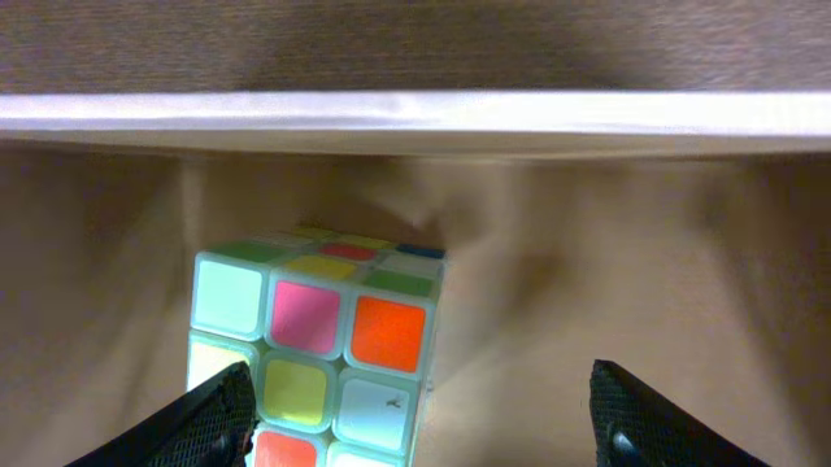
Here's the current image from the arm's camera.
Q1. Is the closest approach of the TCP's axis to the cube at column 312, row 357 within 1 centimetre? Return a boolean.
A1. False

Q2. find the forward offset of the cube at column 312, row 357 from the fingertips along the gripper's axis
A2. Depth-wise, along the approach, the cube at column 312, row 357 lies in front of the fingers by 0.006 metres.

